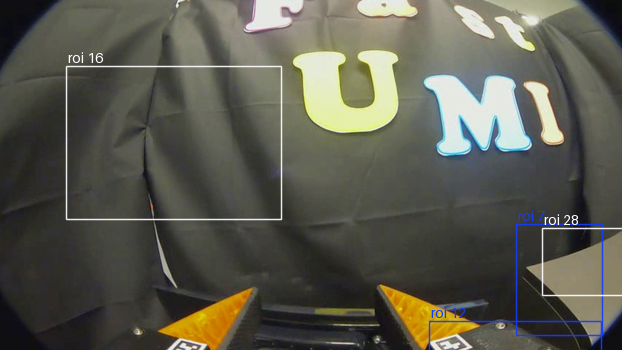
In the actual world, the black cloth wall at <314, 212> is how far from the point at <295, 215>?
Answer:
2.2 inches
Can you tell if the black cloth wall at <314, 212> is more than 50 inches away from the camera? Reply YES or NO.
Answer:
NO
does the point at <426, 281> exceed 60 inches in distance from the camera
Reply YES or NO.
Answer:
NO
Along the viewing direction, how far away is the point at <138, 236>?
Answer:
20.3 inches
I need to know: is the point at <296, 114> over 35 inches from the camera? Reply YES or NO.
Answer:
NO
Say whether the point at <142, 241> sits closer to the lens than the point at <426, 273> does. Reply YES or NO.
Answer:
YES
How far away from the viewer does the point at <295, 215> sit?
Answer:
25.3 inches
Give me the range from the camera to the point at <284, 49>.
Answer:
26.1 inches
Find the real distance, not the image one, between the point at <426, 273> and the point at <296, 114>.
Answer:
26.9 inches
